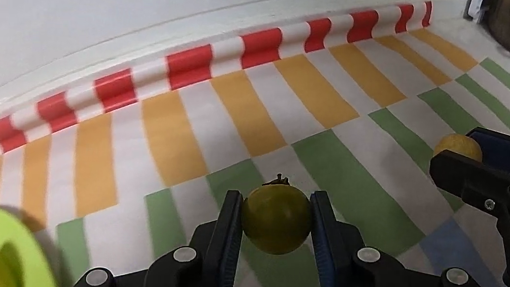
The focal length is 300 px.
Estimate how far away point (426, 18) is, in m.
0.385
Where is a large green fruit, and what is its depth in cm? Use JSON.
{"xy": [275, 213], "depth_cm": 10.4}
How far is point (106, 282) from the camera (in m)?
0.061
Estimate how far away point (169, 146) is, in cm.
22.7
